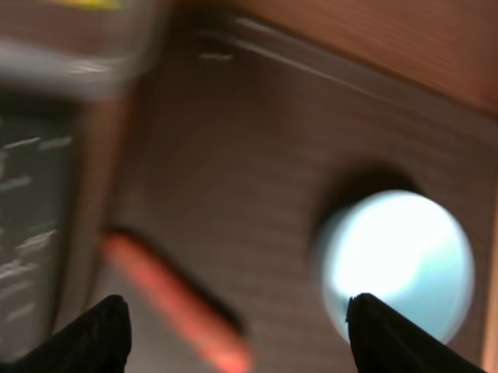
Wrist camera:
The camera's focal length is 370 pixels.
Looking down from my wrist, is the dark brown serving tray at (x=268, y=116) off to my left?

Nope

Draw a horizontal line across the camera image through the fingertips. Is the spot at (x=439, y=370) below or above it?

Below

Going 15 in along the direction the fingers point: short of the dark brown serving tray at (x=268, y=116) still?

Nope

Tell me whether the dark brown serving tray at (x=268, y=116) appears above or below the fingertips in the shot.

Above

